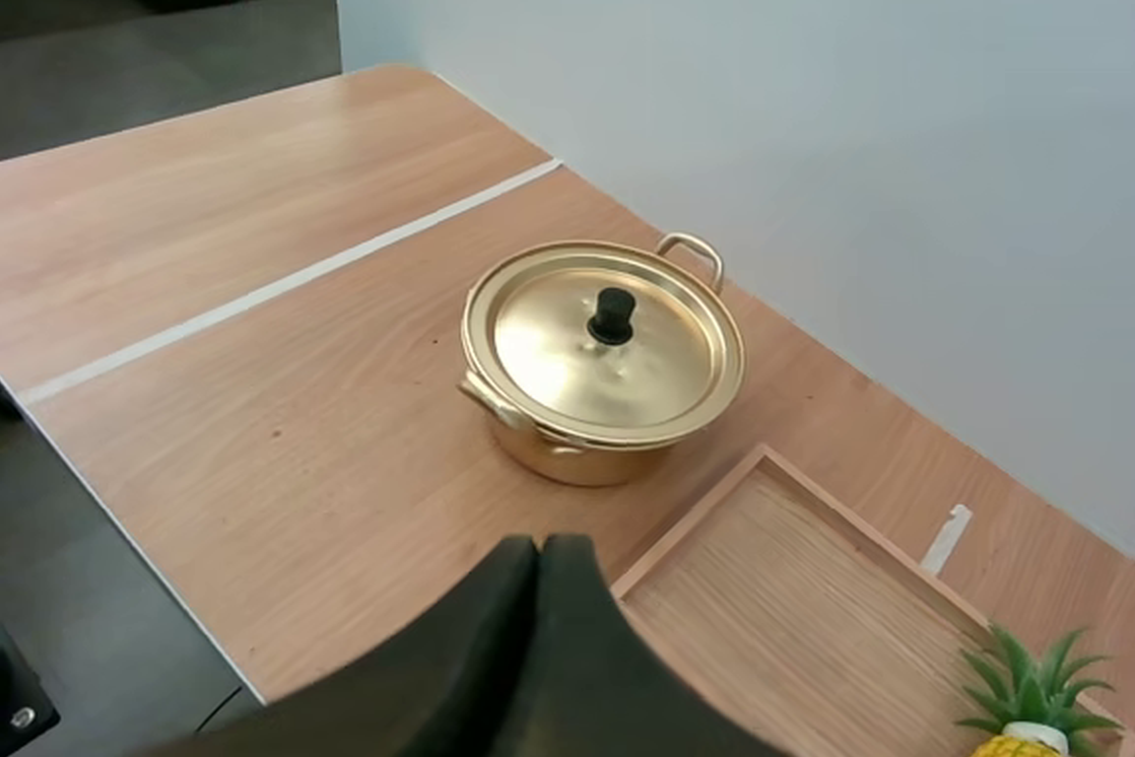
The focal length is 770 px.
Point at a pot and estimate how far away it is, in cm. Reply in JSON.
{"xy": [601, 351], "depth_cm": 44.9}
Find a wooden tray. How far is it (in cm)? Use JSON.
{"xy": [795, 618], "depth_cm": 43.2}
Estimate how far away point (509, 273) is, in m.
0.484
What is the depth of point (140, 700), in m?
0.970
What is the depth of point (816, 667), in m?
0.414
